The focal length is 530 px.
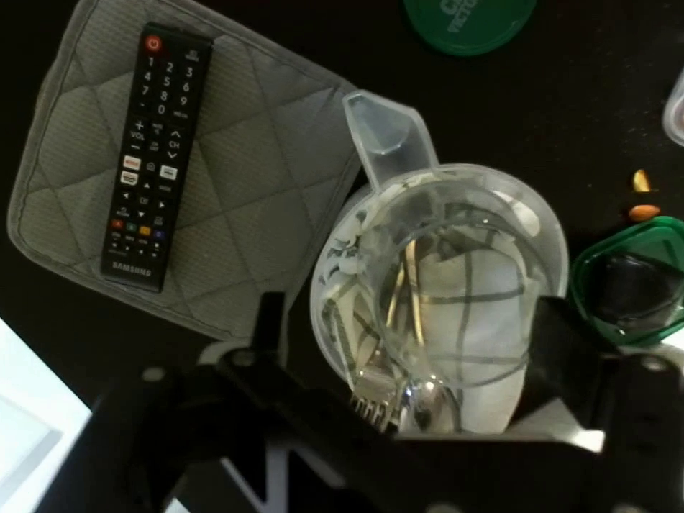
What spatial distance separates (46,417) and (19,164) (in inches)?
32.79

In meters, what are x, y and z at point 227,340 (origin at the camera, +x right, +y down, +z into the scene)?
(-0.088, 0.065, 0.400)

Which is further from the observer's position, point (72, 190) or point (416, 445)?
point (72, 190)

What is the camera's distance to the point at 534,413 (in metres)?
0.440

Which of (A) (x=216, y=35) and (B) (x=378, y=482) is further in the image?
(A) (x=216, y=35)

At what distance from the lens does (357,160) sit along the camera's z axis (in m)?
0.360

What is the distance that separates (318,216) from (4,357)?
0.973 metres

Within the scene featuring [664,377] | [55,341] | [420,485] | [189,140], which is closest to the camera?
[420,485]

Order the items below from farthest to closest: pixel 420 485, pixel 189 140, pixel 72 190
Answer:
pixel 72 190, pixel 189 140, pixel 420 485

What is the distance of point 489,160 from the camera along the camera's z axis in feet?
1.251

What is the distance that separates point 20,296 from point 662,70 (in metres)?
0.481

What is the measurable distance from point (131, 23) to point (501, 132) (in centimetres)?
25.7

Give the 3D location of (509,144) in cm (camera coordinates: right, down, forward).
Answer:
(11.7, -7.9, 37.8)

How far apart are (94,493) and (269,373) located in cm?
4.2

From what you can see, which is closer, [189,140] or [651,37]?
[189,140]

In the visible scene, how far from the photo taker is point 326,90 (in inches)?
13.67

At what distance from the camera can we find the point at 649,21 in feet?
1.179

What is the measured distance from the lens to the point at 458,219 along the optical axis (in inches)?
11.10

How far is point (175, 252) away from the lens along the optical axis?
372 mm

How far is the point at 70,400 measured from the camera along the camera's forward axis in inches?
39.56

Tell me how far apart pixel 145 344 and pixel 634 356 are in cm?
35.2

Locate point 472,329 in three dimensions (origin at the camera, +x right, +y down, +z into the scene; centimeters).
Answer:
(7.1, 4.0, 29.5)

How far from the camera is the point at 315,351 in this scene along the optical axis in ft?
1.346
